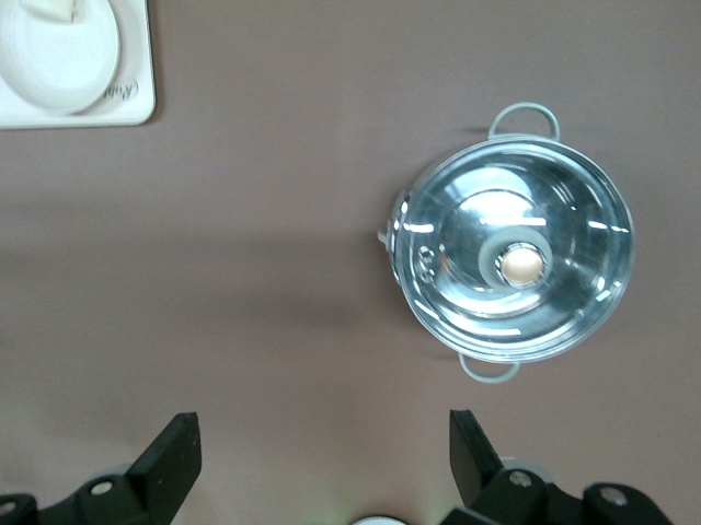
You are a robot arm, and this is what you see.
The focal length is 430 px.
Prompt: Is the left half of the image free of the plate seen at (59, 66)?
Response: no

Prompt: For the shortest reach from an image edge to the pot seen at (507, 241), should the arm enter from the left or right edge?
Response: right

